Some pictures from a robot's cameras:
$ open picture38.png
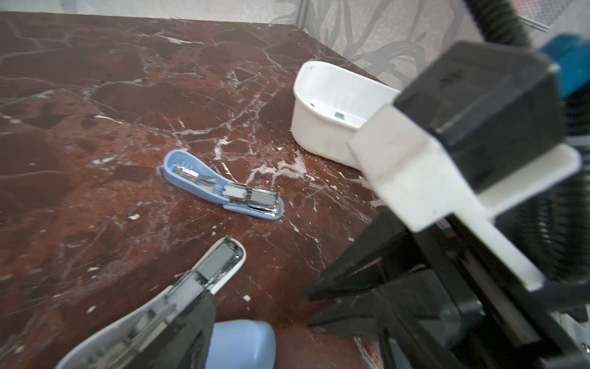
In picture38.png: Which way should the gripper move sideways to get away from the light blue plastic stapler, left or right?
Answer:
right
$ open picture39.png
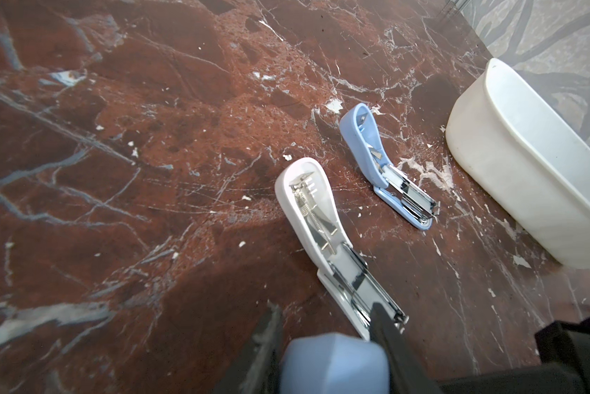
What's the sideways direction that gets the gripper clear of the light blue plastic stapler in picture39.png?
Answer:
left
